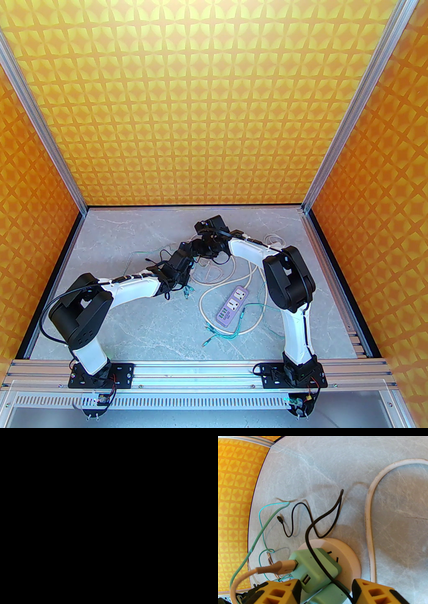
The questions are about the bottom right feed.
Looking through the camera, the round socket located at 347,554 is about 4.9 inches away.
The range from the camera to the surface at 310,554 is 4.5 inches.
With the surface at 406,466 set to zero depth, the surface at 272,455 sits at 10.3 inches.
